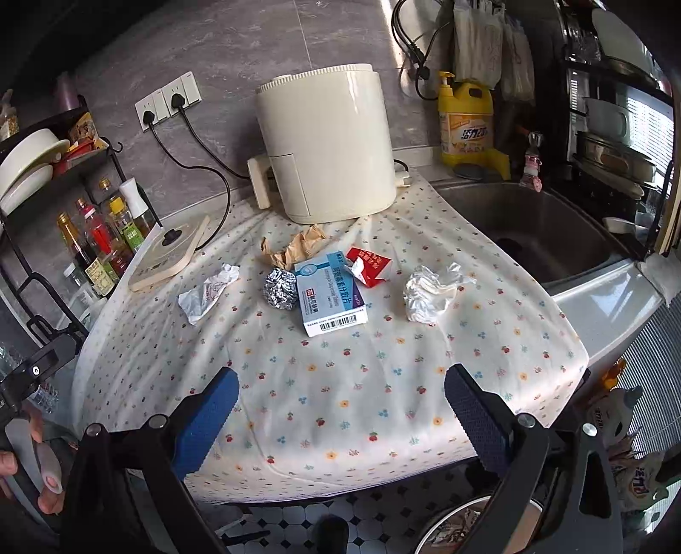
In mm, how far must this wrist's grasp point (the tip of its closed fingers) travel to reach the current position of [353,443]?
100

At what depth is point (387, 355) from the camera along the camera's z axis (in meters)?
0.237

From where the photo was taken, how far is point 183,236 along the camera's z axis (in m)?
0.495

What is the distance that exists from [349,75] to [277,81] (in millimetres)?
100

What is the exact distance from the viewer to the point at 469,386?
8.6cm

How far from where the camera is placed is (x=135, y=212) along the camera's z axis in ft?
1.616

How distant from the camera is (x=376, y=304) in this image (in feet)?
0.935

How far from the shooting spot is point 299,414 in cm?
21.0

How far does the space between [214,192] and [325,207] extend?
37.0 centimetres

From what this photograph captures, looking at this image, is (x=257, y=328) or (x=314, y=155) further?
(x=314, y=155)

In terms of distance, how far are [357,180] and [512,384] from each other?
0.341 m

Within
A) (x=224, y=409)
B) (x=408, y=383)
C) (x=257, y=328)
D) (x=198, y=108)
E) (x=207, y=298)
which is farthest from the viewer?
(x=198, y=108)

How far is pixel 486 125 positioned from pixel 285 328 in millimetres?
624

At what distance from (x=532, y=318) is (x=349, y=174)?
314mm

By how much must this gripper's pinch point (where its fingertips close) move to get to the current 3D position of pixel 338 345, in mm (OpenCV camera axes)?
(-3, 16, 126)

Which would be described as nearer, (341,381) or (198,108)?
(341,381)

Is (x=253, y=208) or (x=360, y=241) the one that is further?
(x=253, y=208)

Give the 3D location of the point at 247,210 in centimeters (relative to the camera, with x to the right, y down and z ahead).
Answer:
(-20.6, -18.3, 54.1)

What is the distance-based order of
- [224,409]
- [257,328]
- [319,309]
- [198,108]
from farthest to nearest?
1. [198,108]
2. [257,328]
3. [319,309]
4. [224,409]

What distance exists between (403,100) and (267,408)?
2.156ft

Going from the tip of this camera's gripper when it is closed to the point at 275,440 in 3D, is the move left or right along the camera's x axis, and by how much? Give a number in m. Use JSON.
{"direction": "left", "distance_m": 0.056}

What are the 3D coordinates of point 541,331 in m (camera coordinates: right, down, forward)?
(0.202, 0.039, 0.204)

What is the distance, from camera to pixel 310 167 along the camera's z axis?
35.8cm

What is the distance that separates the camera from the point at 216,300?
13.14 inches

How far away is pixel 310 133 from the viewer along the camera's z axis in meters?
0.321

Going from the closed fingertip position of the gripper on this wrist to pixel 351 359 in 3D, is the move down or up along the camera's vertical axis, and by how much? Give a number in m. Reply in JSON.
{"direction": "down", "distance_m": 0.027}

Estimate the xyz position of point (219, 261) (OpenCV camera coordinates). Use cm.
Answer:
(-21.5, -5.6, 43.2)
